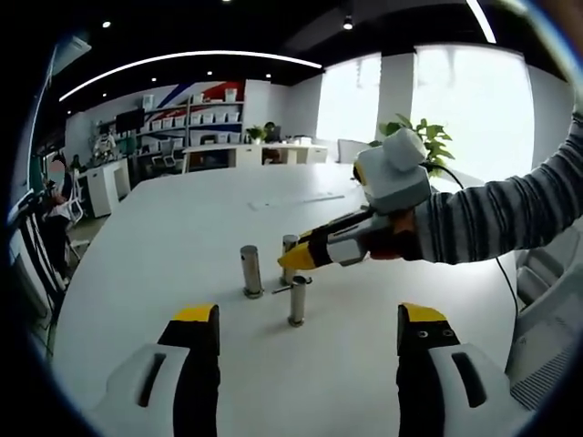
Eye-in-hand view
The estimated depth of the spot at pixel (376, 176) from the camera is 16.5 centimeters.
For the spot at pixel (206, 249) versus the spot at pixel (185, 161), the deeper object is the spot at pixel (185, 161).
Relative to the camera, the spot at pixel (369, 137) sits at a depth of 303.1 centimeters.
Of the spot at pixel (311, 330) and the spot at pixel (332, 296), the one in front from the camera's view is the spot at pixel (311, 330).
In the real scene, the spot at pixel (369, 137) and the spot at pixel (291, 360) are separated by 350.5 centimeters, point to point.
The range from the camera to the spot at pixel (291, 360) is 14.8 centimeters.
